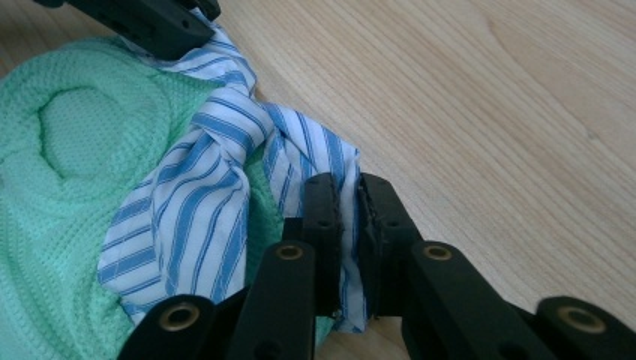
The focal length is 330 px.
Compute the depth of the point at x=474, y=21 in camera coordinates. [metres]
0.127
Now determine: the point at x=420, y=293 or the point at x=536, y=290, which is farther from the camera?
point at x=536, y=290
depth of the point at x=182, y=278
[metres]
0.078
